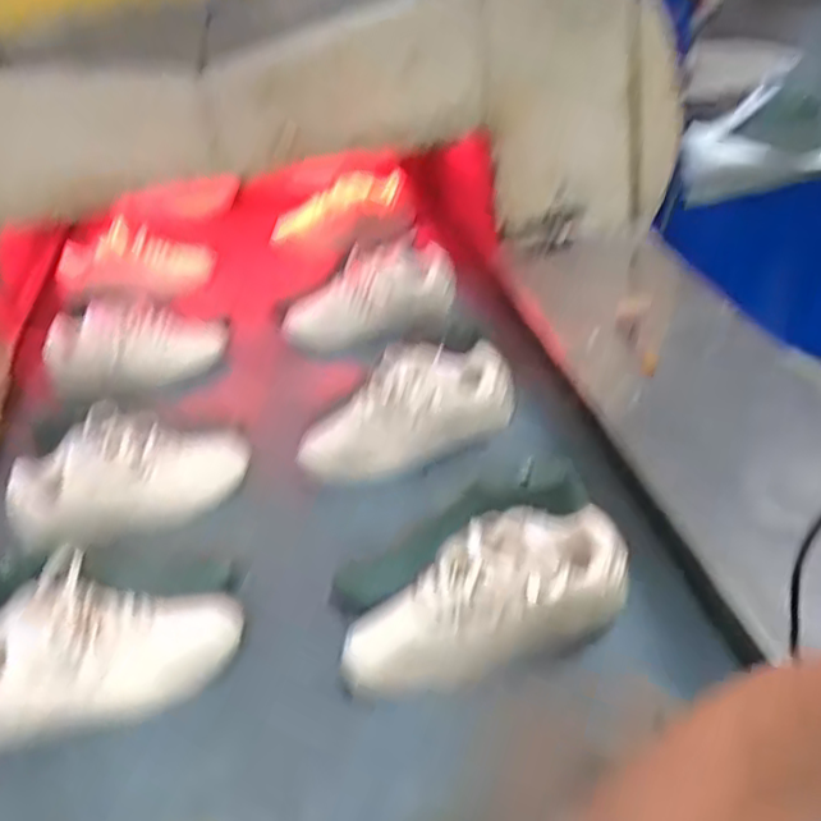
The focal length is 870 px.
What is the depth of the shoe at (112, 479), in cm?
97.5
